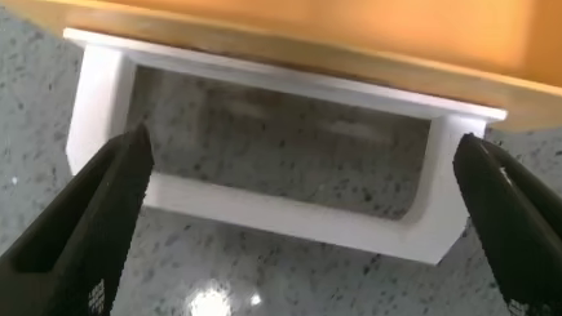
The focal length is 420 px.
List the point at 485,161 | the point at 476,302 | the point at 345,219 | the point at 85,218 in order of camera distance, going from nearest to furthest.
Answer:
the point at 85,218, the point at 485,161, the point at 345,219, the point at 476,302

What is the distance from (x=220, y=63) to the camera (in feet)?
0.461

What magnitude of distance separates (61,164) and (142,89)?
5.0 cm

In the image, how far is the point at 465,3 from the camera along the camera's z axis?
0.169 meters

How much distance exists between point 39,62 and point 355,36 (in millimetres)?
143

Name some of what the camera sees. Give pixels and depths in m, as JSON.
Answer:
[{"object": "drawer", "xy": [327, 5], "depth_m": 0.169}]

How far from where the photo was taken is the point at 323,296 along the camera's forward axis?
0.604 ft

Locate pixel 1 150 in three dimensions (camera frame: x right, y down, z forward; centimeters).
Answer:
(-12.8, -0.4, 18.8)

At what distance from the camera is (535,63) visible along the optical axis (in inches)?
6.38

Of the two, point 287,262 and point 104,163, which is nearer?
point 104,163

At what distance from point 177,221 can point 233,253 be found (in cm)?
2.9

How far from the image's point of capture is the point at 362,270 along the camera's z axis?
0.185m

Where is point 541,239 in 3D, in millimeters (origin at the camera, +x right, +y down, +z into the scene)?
(52, 16, 84)

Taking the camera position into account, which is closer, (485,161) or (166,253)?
(485,161)

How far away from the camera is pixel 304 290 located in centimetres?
18.4

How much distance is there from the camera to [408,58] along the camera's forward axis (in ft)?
0.384

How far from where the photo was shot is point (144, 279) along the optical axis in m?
0.185

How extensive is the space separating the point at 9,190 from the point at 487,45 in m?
0.215
